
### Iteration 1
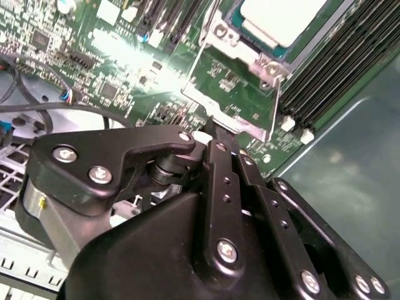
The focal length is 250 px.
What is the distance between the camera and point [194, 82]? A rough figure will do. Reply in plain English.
Roughly 195 mm.

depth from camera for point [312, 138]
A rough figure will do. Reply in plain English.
About 195 mm.

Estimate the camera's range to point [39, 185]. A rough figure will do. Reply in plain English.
71 mm from the camera.


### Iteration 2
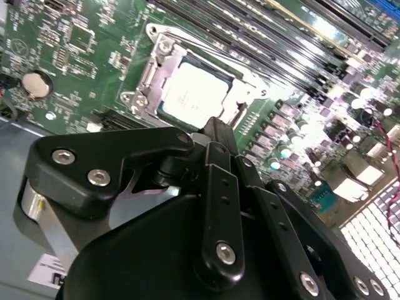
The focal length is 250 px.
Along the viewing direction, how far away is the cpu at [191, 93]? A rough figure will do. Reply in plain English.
The camera is 189 mm from the cpu at [191, 93].

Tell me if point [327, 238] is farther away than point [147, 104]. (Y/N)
N


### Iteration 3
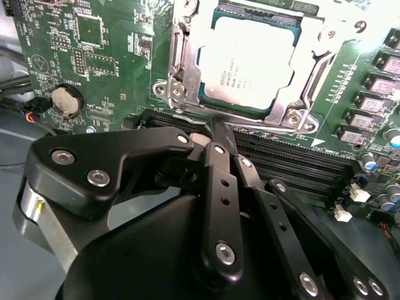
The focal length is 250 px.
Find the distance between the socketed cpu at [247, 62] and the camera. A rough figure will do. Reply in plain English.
128 mm or so.


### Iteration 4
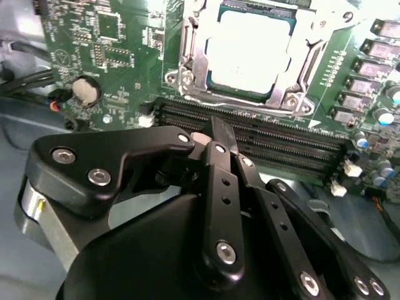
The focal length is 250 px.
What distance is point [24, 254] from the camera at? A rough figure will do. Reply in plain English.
It's about 134 mm away.

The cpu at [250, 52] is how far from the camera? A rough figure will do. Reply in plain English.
146 mm from the camera.

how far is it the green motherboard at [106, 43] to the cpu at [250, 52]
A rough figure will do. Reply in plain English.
99 mm

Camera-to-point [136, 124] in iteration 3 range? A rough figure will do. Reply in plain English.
157 mm.


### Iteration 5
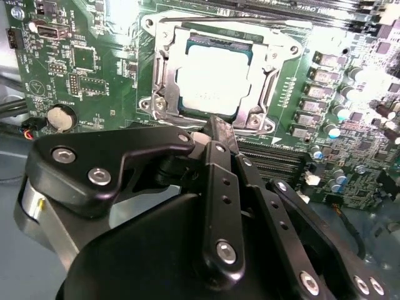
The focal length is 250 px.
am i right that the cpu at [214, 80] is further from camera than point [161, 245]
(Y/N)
Y

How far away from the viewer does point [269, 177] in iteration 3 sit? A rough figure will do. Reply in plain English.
Roughly 176 mm.

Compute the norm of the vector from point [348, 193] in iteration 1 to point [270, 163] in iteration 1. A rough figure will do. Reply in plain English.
Roughly 76 mm in a straight line.

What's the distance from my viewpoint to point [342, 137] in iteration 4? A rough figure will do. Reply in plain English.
About 173 mm.

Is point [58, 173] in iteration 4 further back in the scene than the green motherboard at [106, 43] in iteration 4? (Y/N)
N

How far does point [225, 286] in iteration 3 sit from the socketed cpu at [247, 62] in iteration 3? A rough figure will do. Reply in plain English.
Best guess: 105 mm.

